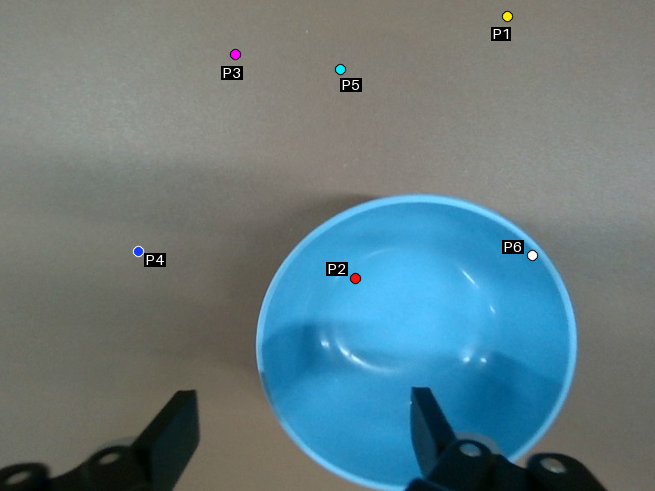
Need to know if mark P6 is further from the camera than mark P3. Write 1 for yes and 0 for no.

0

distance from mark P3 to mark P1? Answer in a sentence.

Going straight from mark P3 to mark P1 covers 13.8 cm.

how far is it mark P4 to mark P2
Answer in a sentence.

As the crow flies, mark P4 to mark P2 is 12.5 cm.

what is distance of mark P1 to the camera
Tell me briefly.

Mark P1 lies at roughly 19.5 cm from the camera.

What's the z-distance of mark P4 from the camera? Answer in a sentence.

In camera coordinates, mark P4 has a depth of 22.5 cm.

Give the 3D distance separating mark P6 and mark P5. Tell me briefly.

Straight-line distance, mark P6 to mark P5: 13.0 cm.

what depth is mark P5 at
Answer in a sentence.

The camera's distance to mark P5 comes out to 20.3 cm.

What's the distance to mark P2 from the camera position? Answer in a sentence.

The camera sees mark P2 at a depth of 20.8 cm.

